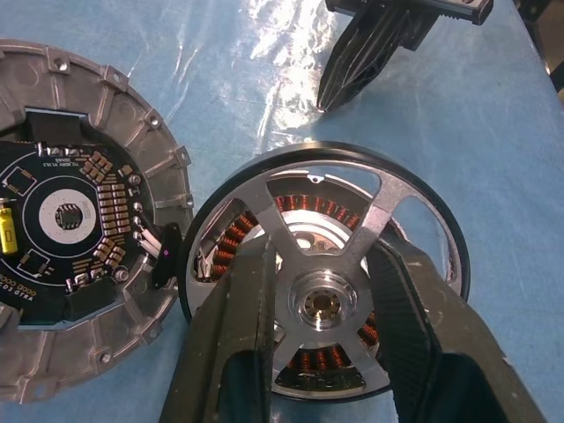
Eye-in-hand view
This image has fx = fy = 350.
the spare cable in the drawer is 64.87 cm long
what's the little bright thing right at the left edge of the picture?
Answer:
a small yellow cylindrical component
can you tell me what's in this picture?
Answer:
a gripper's two dark fingers are around a spoked metal rotor with copper coils, next to a round grey housing with a circuit board, all on a blue covered surface.
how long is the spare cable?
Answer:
64.87 cm
I want to know how far the spoked rotor at (328, 190) is from the camera. Report lengths in millimeters. A rough figure will do. Leave out the unit.
Answer:
111
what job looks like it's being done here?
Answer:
assembling or taking apart a motor
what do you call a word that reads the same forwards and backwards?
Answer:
it's called a palindrome.
